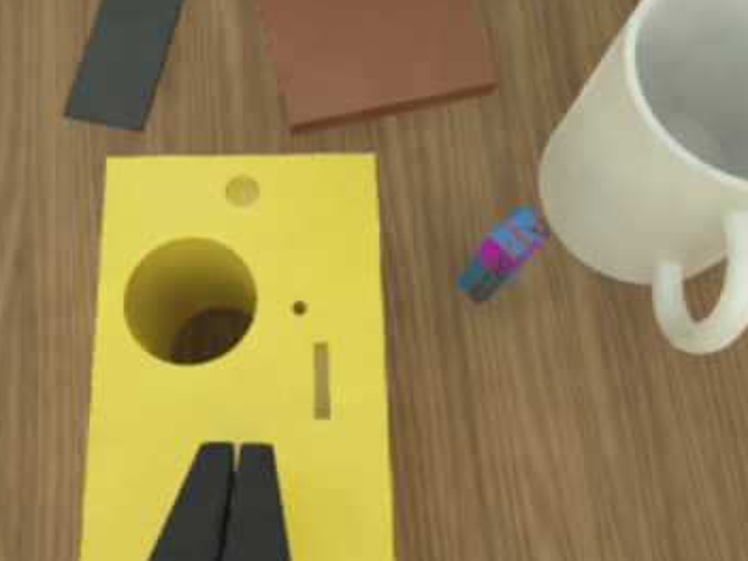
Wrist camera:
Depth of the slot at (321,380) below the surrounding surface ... 5 millimeters
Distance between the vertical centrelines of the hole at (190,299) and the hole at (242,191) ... 36 millimeters
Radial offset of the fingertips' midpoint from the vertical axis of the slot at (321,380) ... 30 millimeters
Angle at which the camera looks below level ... 72°
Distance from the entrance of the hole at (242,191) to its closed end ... 4 millimeters
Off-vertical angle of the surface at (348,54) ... 90°
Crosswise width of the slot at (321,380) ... 4 millimeters
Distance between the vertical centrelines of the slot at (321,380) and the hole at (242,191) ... 60 millimeters
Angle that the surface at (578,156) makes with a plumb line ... 0°
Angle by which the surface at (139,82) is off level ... 0°
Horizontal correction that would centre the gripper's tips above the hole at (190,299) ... 52 millimeters
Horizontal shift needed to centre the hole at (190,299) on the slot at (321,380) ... 43 millimeters
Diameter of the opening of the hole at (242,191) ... 10 millimeters
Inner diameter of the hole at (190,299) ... 38 millimeters
